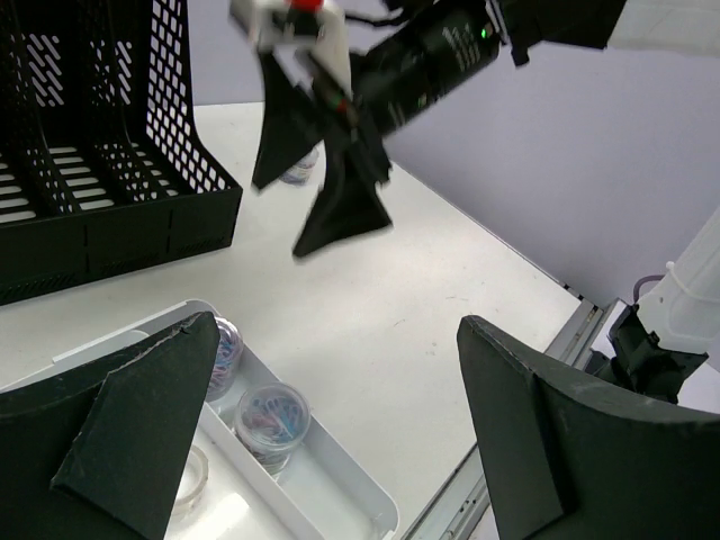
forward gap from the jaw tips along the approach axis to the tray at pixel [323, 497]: 0.006 m
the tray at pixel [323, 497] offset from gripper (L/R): left 0.018 m
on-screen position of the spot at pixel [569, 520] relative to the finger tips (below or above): below
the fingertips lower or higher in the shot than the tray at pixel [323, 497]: higher
